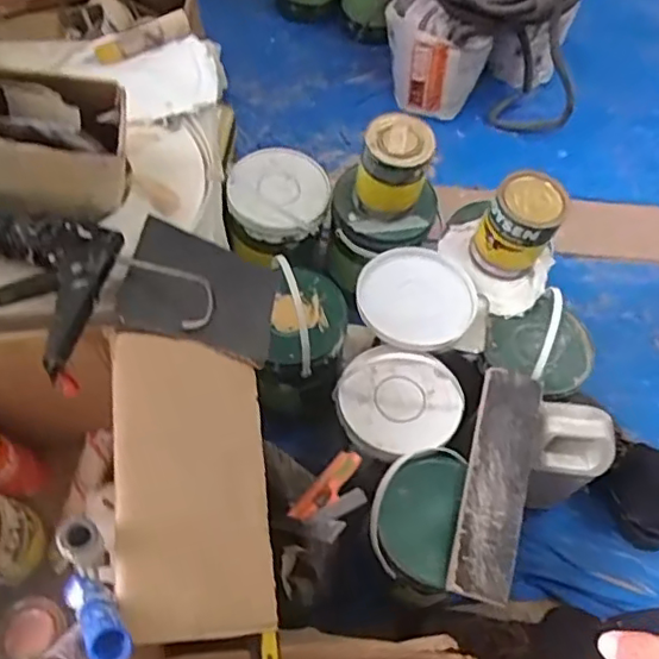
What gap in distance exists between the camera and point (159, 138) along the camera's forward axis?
2.446 ft

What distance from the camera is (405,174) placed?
1.03m

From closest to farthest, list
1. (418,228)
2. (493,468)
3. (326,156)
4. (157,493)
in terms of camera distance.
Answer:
(157,493) → (493,468) → (418,228) → (326,156)

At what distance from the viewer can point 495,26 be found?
1.48 metres

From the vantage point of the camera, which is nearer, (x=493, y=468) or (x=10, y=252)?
(x=10, y=252)

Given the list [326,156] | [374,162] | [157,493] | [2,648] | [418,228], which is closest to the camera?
[157,493]

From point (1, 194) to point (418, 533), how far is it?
0.63 m

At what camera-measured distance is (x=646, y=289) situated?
1.38 meters

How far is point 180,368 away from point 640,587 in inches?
32.76

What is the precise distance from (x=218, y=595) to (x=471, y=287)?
2.097 ft

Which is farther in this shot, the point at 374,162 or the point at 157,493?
the point at 374,162

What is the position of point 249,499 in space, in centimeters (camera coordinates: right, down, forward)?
(-7.3, 15.4, 59.0)

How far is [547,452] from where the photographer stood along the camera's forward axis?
0.94 m

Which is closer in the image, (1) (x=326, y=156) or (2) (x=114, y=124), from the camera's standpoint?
(2) (x=114, y=124)

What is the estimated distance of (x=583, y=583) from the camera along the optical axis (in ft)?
3.39

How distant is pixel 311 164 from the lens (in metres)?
1.20

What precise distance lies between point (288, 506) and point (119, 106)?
17.17 inches

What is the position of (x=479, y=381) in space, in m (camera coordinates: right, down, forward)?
(0.216, 0.077, 0.978)

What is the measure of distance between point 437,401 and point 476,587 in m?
0.26

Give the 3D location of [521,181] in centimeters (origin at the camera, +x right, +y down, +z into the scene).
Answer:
(27.8, -21.4, 101.6)

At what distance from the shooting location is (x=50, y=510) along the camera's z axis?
772 millimetres

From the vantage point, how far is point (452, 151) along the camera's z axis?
151.6 cm

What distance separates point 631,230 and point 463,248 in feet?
1.99
